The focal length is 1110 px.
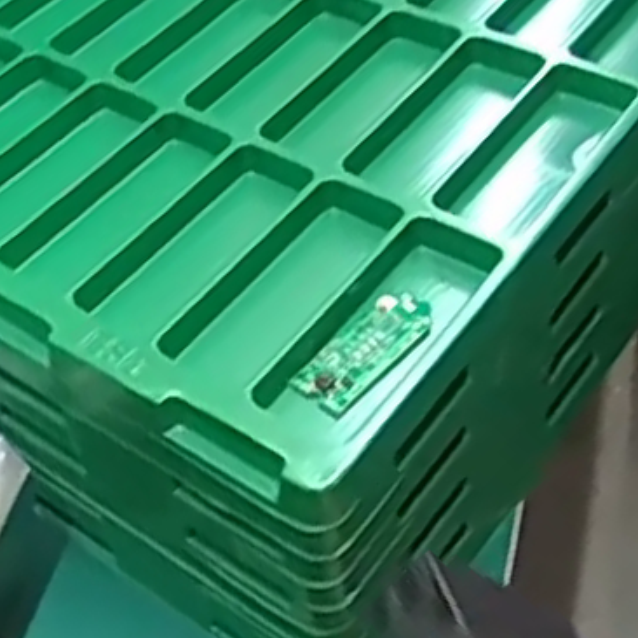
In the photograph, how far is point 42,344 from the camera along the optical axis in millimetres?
402

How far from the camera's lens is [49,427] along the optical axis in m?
0.435

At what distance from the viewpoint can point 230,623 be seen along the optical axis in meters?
0.446

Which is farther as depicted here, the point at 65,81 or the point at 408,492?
the point at 65,81

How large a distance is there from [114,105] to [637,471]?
0.962 m

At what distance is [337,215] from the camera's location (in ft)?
1.489

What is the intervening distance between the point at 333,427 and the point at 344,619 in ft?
0.232

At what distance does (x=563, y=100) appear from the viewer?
19.75 inches

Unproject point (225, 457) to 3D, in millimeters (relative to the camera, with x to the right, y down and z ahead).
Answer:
(-31, 47, 374)

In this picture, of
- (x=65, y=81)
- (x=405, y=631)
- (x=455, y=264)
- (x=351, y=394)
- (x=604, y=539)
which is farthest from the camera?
(x=604, y=539)

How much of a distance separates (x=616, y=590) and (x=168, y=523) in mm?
1007

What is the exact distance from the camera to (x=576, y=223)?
1.514ft

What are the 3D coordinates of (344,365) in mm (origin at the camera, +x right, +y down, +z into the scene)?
(9, 16, 397)

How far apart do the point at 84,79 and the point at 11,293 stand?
0.467ft

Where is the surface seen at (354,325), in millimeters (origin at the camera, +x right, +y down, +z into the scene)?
(13, 2, 410)

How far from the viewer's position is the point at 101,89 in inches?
19.84

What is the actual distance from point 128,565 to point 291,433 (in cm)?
15.1

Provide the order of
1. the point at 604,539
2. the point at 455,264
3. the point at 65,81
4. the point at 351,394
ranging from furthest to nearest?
the point at 604,539 → the point at 65,81 → the point at 455,264 → the point at 351,394

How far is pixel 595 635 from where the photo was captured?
1301 mm

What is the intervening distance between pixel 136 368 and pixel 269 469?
0.194 feet

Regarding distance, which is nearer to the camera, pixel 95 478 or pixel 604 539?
pixel 95 478

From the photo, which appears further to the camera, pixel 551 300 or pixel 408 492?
pixel 551 300

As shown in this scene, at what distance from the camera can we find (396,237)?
16.86 inches
